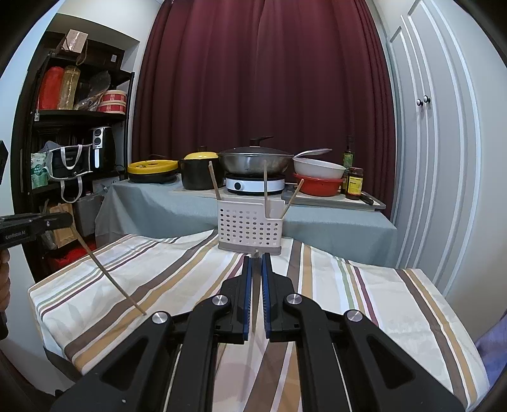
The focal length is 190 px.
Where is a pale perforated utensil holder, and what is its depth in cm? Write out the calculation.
Pixel: (245, 230)
Edge pixels: (218, 223), (282, 227)
Apparent size = sqrt((282 - 218)^2 + (227 - 223)^2) = 64 px
Real size: about 18.0 cm
Depth = focal length * real size / apparent size = 190 * 18.0 / 64 = 53.4 cm
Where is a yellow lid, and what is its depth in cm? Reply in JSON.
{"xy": [146, 166], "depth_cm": 87.8}
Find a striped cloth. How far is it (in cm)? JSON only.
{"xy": [170, 275], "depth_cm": 41.5}
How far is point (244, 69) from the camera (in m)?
0.986
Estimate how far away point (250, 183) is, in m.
0.714
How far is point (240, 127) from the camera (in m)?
1.136
